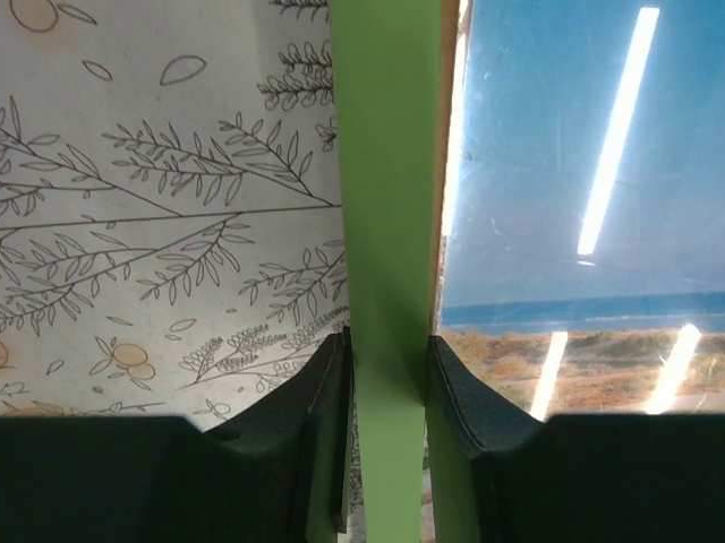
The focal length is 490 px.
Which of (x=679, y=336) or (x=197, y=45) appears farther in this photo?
(x=679, y=336)

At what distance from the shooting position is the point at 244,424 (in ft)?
0.252

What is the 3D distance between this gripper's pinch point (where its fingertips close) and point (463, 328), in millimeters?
25

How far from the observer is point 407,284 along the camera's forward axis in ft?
0.385

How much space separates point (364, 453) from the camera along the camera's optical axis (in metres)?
0.153

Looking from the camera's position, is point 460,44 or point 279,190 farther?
point 279,190

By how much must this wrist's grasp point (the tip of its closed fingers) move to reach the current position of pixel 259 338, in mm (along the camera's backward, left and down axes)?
(-10, 41, 1)

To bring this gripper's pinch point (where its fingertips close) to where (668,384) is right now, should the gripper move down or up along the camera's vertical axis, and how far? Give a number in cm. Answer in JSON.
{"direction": "down", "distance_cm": 2.3}

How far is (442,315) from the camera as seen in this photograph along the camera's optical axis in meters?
0.152

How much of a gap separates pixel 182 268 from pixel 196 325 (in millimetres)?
21

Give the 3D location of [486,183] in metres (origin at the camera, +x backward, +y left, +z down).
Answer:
(-0.128, -0.033, -0.023)

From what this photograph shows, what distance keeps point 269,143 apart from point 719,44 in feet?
0.366

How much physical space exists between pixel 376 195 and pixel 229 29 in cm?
4.8

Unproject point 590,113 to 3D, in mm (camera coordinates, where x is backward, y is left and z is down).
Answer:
(-118, -57, -40)

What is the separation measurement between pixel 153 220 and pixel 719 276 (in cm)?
17.3

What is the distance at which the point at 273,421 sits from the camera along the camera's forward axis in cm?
7.9

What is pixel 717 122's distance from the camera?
120 mm

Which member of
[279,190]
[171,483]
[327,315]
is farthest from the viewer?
[327,315]

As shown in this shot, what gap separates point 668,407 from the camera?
0.609ft

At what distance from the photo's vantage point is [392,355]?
5.11 inches

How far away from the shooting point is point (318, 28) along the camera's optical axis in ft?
0.357

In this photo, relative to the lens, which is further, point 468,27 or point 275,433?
point 468,27

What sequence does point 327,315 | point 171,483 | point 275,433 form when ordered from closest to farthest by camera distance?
point 171,483
point 275,433
point 327,315

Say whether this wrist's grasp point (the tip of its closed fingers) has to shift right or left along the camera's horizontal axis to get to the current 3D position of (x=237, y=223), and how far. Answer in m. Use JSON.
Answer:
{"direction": "left", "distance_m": 0.043}

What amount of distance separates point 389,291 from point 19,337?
11.7 centimetres

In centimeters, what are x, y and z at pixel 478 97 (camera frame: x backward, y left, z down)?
(-11.6, -2.8, -4.2)
